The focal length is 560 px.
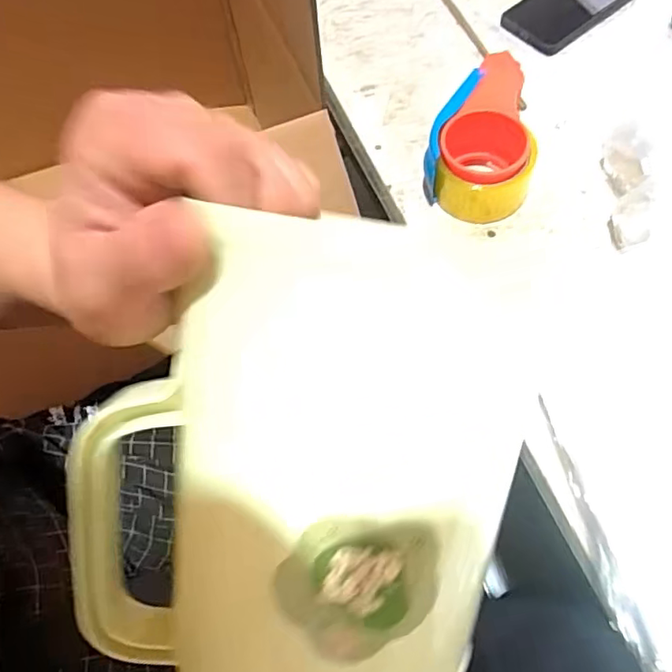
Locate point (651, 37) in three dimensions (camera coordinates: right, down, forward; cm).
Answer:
(35.9, -33.5, 63.9)

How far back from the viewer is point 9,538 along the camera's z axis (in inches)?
13.57

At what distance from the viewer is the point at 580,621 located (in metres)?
0.334

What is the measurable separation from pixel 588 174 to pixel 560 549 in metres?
0.371

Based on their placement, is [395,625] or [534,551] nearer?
[395,625]

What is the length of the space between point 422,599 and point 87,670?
25.2 cm

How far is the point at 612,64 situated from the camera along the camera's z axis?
61.8 centimetres

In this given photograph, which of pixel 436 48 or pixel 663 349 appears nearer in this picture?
pixel 663 349

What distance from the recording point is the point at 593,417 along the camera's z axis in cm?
44.0

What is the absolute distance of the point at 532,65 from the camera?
0.625 m

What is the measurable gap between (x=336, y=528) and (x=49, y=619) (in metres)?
0.254

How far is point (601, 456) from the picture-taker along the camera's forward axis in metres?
0.426

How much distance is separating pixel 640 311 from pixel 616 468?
13.2 cm

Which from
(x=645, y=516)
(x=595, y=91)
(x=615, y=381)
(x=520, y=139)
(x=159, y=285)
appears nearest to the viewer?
(x=159, y=285)

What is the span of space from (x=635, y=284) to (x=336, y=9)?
0.482 metres

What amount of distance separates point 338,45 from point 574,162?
30.0 centimetres

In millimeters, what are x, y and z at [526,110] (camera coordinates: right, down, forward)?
(198, -231, 587)

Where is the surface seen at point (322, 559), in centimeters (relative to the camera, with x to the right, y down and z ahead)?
(-0.4, 6.8, 16.3)

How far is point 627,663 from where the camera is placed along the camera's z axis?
1.109 ft

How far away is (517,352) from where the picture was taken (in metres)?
0.448

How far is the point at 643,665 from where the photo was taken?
1.103ft

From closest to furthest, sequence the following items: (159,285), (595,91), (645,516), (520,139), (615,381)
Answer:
(159,285), (645,516), (615,381), (520,139), (595,91)

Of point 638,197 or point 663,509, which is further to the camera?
point 638,197
